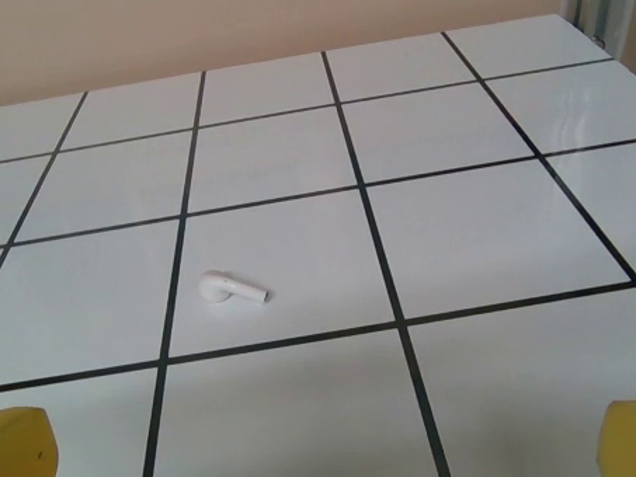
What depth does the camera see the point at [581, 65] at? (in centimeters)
38.1 cm

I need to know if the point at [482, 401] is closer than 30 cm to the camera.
yes

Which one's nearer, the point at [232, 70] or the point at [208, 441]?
the point at [208, 441]

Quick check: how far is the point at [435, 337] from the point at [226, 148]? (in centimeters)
19.7 cm

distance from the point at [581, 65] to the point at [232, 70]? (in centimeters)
26.3 cm

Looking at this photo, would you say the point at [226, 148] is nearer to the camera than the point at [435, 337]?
no

